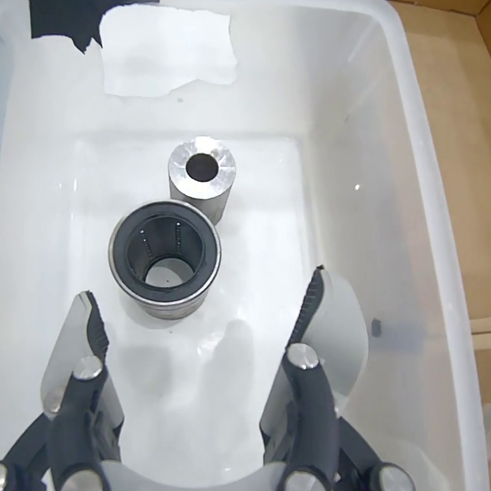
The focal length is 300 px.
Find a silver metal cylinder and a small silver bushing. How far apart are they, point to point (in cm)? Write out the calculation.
Silver metal cylinder: pixel (201, 169), depth ≈ 17.0 cm
Small silver bushing: pixel (165, 256), depth ≈ 19.5 cm
Gap in the image plane ≈ 5.3 cm
Depth gap = 19.5 - 17.0 = 2.5 cm
Total distance = √(gap in the image plane² + depth gap²) = √(5.3² + 2.5²) = 5.9 cm
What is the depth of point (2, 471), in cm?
6.8
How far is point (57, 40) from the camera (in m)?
0.148
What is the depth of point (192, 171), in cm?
17.0
